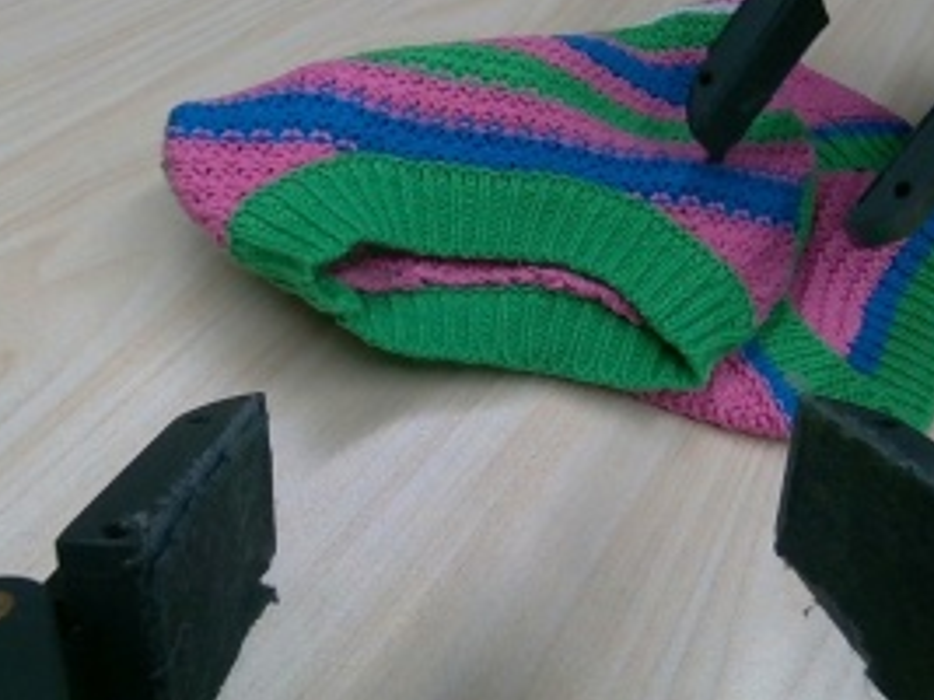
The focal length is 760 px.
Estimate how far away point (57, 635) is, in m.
0.064
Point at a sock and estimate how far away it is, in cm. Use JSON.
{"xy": [470, 190], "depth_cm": 17.5}
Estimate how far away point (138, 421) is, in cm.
16.3
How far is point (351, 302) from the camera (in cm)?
16.2
